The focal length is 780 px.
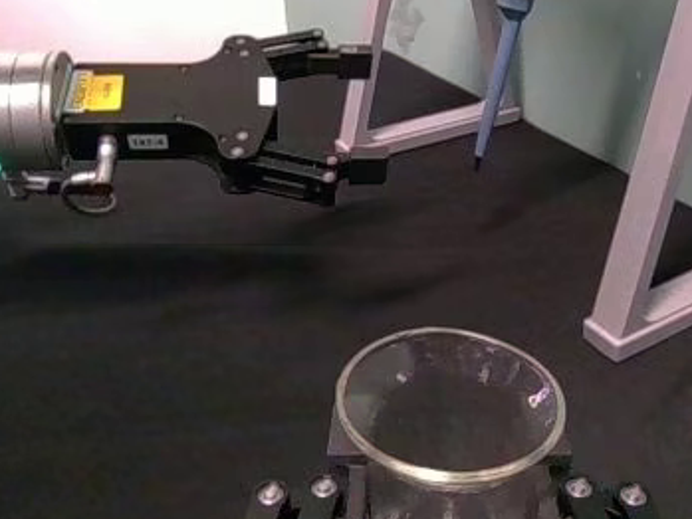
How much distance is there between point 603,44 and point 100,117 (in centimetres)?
36.5

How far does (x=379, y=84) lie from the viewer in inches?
29.73

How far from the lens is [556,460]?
147 mm

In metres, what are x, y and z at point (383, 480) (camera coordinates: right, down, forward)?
(0.007, 0.040, 0.146)

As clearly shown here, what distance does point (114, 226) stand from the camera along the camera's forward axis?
0.534 m

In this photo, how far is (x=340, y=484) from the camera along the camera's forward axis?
0.146 meters

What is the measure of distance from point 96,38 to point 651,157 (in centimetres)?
85.7

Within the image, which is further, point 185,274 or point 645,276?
point 185,274

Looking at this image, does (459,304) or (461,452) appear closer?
(461,452)

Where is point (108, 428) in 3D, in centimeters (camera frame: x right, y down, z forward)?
(-10.7, 7.6, 37.1)

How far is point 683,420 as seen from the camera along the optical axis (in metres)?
0.345

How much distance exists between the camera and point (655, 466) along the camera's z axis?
0.325m

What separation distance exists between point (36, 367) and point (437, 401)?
0.300 meters

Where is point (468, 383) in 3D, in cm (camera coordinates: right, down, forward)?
(2.7, 2.6, 16.9)

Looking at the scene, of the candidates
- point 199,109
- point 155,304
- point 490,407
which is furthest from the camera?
point 155,304

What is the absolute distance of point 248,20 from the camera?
1082mm

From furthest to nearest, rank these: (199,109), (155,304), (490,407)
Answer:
1. (155,304)
2. (199,109)
3. (490,407)

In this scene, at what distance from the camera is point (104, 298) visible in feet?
1.515

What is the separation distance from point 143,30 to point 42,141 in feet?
2.440

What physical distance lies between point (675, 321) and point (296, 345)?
0.637 ft

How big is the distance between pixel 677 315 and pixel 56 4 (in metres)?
0.873

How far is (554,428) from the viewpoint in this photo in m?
0.149
